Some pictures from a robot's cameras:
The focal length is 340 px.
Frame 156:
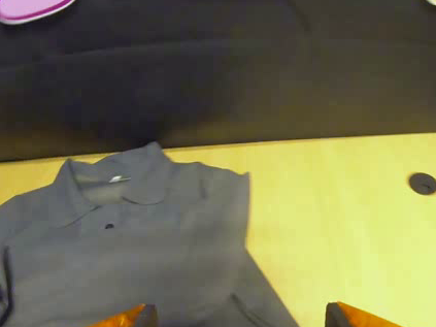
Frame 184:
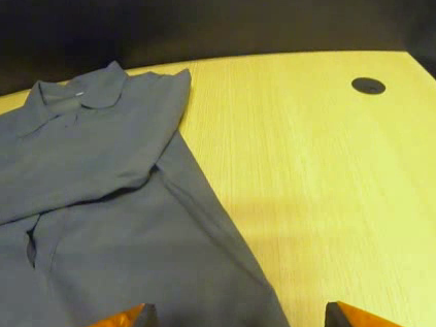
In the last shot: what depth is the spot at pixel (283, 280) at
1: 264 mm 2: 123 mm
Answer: 1
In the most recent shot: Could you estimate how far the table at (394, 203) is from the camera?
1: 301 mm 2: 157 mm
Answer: 1
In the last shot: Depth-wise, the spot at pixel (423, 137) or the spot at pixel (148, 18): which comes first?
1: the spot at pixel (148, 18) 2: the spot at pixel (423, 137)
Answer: 2
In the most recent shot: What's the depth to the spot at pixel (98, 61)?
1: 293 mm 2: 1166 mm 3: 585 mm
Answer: 3
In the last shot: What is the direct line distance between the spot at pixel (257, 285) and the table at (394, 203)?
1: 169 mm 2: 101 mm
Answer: 1
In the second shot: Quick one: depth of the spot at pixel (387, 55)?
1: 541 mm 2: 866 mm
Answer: 1
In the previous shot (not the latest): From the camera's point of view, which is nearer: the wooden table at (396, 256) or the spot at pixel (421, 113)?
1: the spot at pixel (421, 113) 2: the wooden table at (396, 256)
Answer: 2
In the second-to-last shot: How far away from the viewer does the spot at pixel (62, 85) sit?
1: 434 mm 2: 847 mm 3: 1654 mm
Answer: 1
